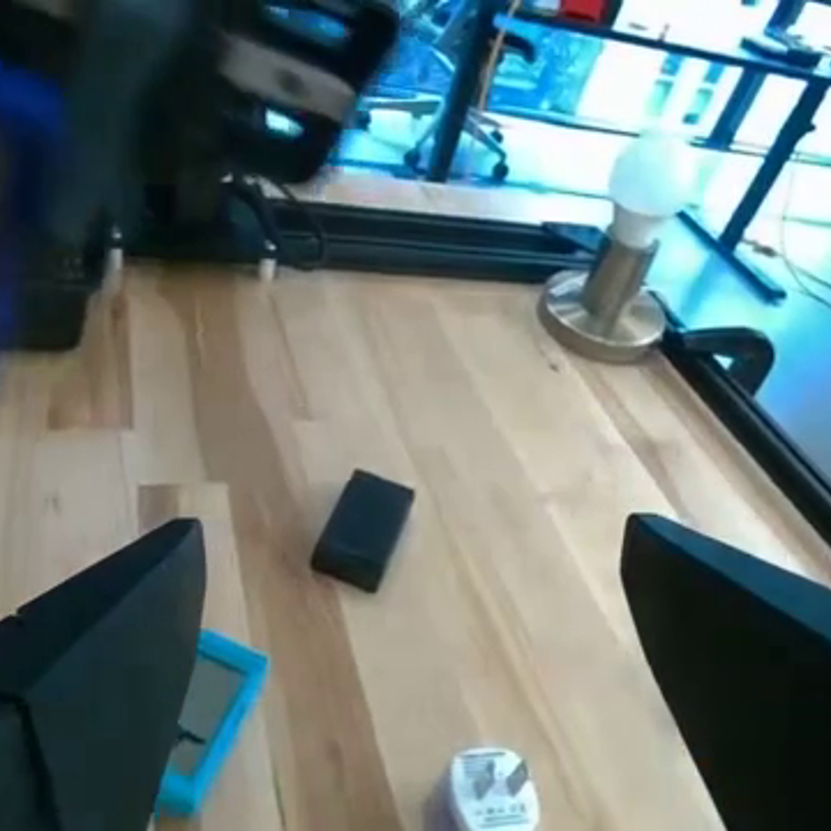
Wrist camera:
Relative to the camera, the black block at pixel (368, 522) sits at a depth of 37 cm.
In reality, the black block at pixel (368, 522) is 3 cm wide.
